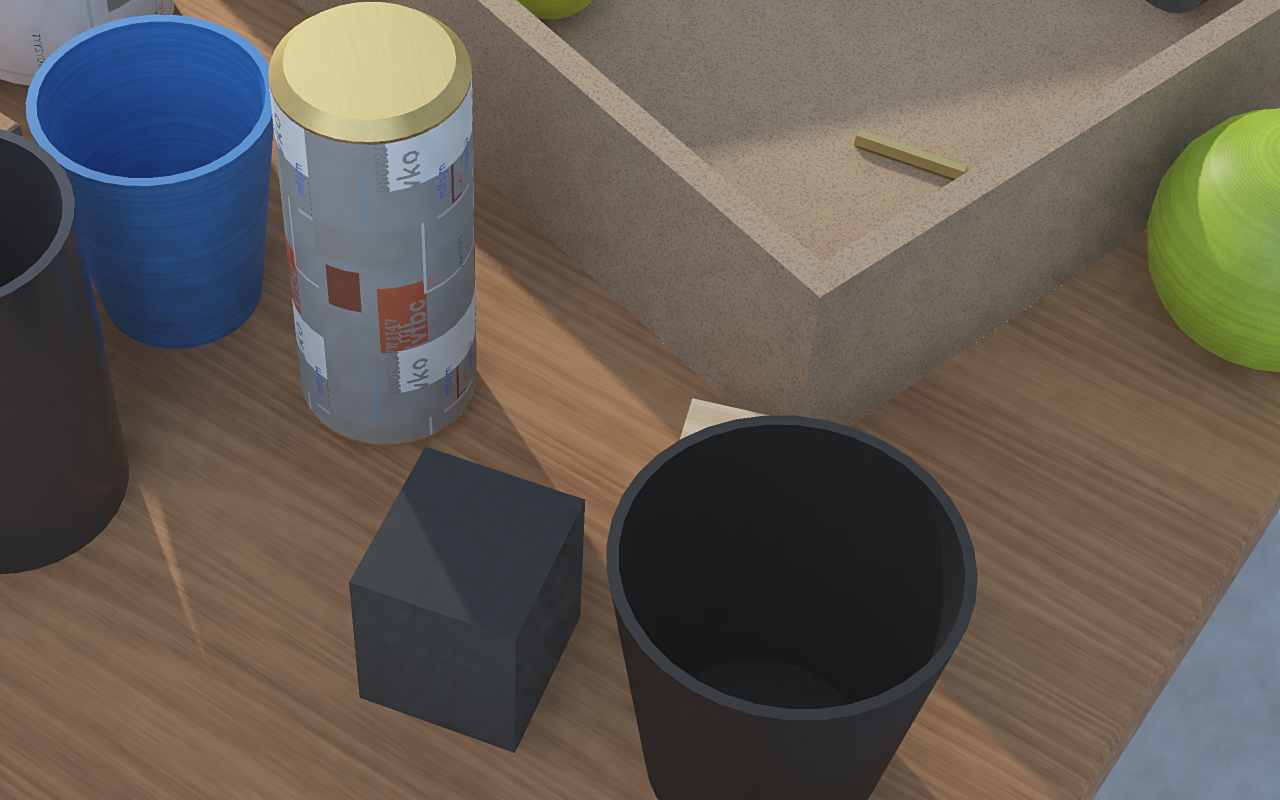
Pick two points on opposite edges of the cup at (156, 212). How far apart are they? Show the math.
Real size ≈ 10.1 cm
Edge pixels: (141, 16), (168, 348)
Size in pixels = √((168 - 141)² + (348 - 16)²) = 333 px
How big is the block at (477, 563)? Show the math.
Real size ≈ 7.3 cm
Edge pixels: (421, 719), (509, 474)
Size in pixels = √((509 - 421)² + (719 - 474)²) = 260 px
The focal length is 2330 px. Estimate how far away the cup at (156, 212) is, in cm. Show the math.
Distance from the camera = focal length · real size / size in pixels = 2330 · 10.1 / 333 = 70.7 cm
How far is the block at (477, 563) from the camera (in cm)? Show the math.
Distance from the camera = focal length · real size / size in pixels = 2330 · 7.3 / 260 = 65.4 cm
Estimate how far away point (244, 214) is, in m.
0.68
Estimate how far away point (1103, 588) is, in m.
0.68
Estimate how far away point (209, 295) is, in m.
0.70
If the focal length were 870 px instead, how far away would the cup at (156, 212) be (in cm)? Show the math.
Distance from the camera = focal length · real size / size in pixels = 870 · 10.1 / 333 = 26.4 cm
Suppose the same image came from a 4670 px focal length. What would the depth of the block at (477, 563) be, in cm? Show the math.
Distance from the camera = focal length · real size / size in pixels = 4670 · 7.3 / 260 = 131.1 cm
